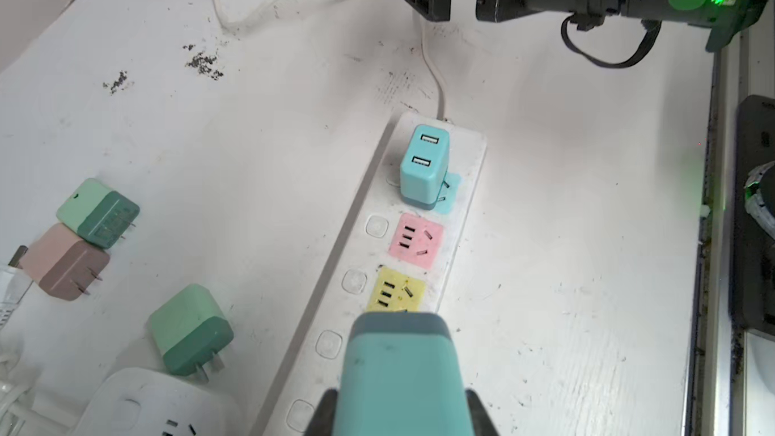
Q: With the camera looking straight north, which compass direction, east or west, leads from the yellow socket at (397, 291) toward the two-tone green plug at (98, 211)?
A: west
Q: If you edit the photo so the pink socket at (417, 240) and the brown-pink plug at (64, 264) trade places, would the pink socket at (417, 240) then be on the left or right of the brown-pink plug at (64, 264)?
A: left
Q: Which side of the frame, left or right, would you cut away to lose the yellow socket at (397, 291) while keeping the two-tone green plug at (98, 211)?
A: right
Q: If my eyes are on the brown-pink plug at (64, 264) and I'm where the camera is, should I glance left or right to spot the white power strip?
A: right
